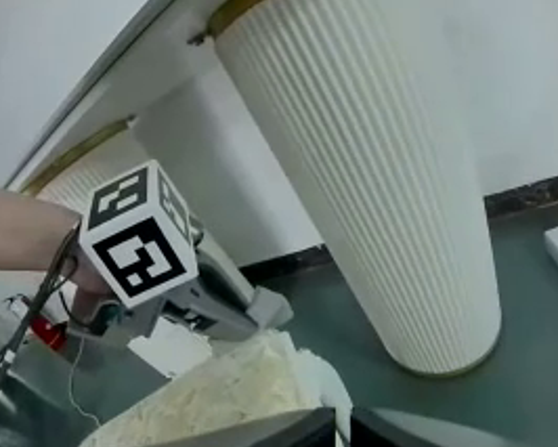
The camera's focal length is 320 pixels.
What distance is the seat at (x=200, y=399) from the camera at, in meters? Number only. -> 0.299
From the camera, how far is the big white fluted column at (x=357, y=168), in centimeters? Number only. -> 36.6
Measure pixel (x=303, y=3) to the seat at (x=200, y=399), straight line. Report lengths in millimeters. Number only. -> 400
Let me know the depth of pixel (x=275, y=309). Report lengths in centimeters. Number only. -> 34.8
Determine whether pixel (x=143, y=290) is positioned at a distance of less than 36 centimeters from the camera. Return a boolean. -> True
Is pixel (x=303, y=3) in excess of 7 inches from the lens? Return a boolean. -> True
